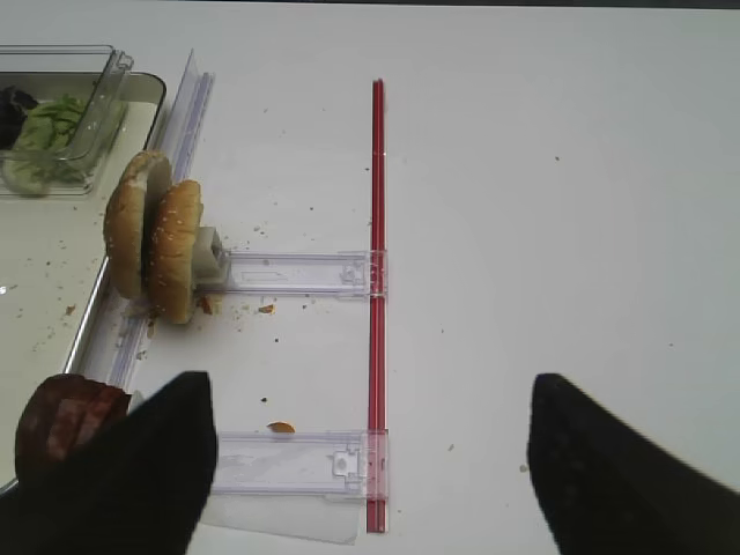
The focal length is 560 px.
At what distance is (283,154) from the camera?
485 millimetres

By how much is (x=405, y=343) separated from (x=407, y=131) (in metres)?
0.214

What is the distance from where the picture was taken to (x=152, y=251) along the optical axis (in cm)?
33.3

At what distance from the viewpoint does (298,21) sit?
1.992 ft

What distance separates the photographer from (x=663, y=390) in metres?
0.363

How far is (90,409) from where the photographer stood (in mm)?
282

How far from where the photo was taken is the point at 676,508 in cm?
7.1

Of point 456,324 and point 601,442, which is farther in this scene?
point 456,324

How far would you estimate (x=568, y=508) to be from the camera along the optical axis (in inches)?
3.92

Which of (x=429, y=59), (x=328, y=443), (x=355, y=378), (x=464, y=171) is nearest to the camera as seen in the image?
(x=328, y=443)

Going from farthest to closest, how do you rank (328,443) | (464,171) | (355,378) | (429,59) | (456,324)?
1. (429,59)
2. (464,171)
3. (456,324)
4. (355,378)
5. (328,443)

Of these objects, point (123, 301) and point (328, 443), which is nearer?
point (328, 443)

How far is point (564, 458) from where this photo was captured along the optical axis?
10.0cm

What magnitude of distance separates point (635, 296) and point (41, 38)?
0.606m

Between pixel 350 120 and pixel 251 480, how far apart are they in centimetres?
31.9

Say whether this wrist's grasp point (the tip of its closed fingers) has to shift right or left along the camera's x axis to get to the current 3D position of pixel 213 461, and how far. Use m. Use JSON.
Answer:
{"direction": "left", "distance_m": 0.033}

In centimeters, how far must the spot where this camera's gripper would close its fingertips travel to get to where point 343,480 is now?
22.6

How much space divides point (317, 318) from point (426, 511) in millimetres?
141

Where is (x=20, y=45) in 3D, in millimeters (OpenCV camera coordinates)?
(-325, -198, 524)

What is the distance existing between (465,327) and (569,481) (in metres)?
0.289

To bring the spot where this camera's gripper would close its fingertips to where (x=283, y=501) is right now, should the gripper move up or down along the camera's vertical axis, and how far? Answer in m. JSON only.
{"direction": "down", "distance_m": 0.102}

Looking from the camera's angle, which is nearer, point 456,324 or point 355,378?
point 355,378

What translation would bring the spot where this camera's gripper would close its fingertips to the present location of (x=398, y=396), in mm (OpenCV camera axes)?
(16, 53, 237)

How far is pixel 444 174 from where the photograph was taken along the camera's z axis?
0.475 m

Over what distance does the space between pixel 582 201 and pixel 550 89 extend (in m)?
0.145

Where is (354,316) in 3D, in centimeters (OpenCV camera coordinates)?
(-1.3, 3.9, 39.0)

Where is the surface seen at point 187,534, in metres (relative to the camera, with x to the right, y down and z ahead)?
(-0.034, 0.051, 0.105)
